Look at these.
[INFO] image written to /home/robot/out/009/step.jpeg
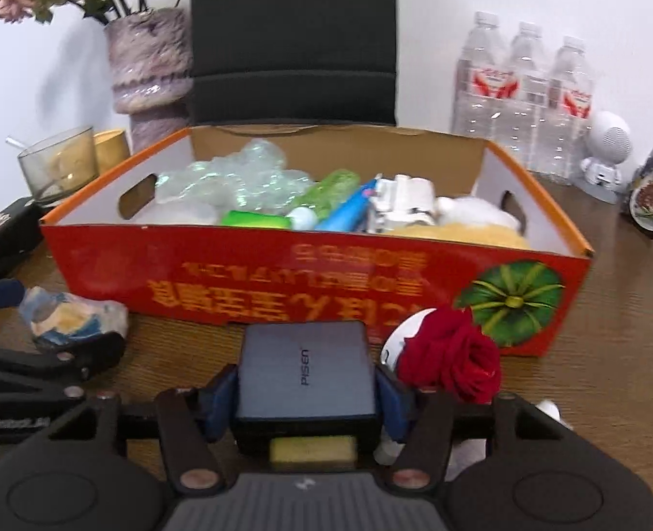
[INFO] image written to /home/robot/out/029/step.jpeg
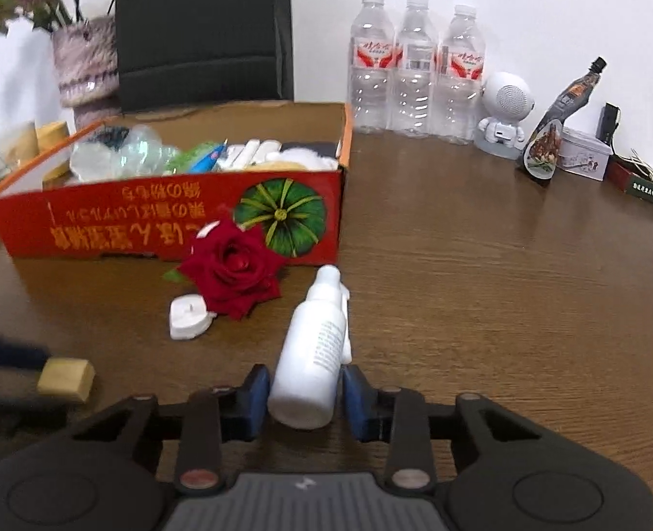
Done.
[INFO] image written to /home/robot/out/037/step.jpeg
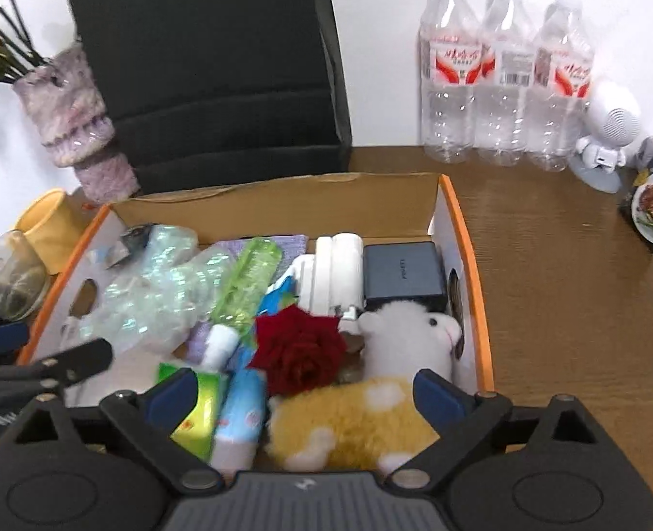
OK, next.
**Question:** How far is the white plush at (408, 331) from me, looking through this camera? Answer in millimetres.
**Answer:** The distance between the lens and the white plush at (408, 331) is 210 mm.

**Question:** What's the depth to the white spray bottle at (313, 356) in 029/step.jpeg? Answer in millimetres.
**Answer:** The camera sees the white spray bottle at (313, 356) in 029/step.jpeg at a depth of 133 mm.

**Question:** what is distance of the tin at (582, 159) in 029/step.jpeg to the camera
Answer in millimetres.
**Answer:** The camera depth at the tin at (582, 159) in 029/step.jpeg is 463 mm.

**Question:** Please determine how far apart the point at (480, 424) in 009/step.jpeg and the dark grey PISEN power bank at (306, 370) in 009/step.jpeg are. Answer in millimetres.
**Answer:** From the point at (480, 424) in 009/step.jpeg to the dark grey PISEN power bank at (306, 370) in 009/step.jpeg it is 61 mm.

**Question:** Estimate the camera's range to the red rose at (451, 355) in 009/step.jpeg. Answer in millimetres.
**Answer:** The red rose at (451, 355) in 009/step.jpeg has a depth from the camera of 131 mm.

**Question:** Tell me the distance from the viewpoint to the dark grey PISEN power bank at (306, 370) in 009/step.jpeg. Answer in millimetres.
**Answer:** The dark grey PISEN power bank at (306, 370) in 009/step.jpeg sits 120 mm from the camera.

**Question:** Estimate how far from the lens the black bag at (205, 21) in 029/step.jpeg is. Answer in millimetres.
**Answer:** Along the camera's viewing axis, the black bag at (205, 21) in 029/step.jpeg is 381 mm out.

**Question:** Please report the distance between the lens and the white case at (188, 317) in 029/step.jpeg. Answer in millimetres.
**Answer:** The camera's distance to the white case at (188, 317) in 029/step.jpeg comes out to 193 mm.

